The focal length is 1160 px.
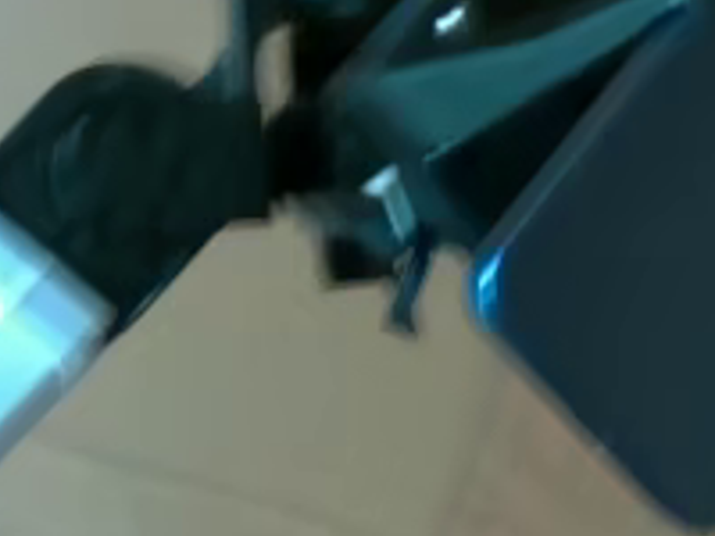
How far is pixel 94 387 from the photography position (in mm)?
915

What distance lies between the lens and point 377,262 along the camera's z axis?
1.197 ft

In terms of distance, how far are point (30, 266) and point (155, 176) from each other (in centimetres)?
4.0

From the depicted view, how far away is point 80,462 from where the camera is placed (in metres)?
0.92

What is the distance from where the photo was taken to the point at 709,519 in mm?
204

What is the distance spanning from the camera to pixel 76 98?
322 millimetres

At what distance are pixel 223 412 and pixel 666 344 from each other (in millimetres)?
757

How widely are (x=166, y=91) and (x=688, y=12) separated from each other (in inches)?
6.39

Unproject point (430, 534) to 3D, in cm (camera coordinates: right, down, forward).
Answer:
(6.3, 22.5, 97.1)

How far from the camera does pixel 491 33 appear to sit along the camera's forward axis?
238 millimetres

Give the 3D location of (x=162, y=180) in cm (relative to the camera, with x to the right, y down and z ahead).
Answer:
(-4.9, -2.2, 32.4)

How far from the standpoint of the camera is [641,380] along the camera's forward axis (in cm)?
19.6

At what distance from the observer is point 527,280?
0.606ft

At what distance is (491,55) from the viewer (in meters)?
0.23

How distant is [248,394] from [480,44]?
71.8cm

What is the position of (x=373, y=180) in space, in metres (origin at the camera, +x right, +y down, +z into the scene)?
(0.006, -0.023, 0.320)
